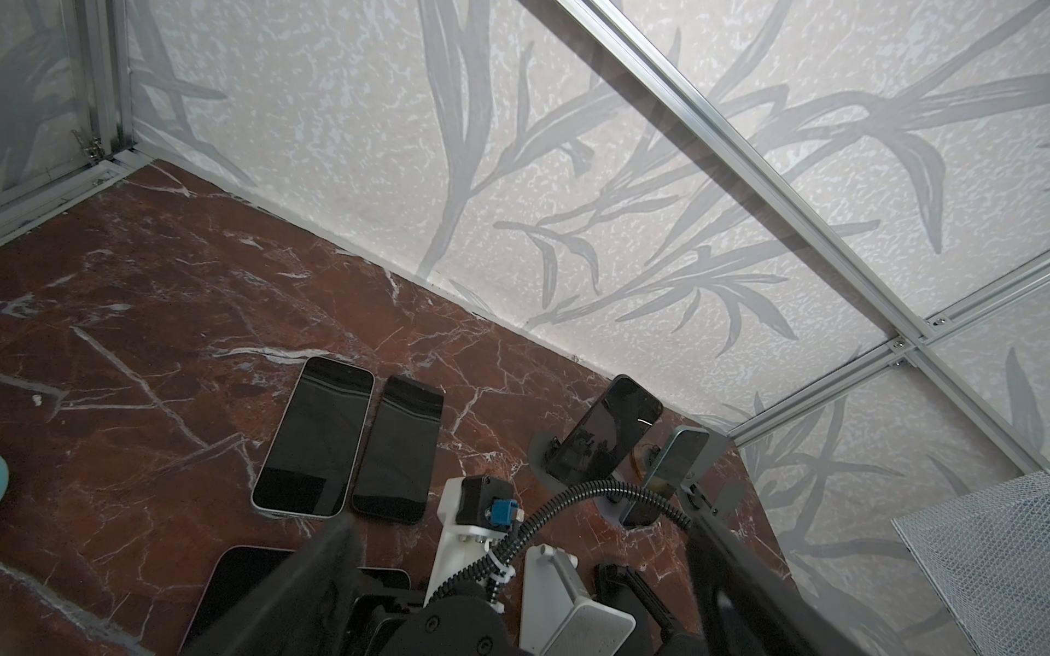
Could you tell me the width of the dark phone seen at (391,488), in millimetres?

Around 70 mm across.

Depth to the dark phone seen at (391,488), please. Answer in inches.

It's roughly 14.2 in from the lens.

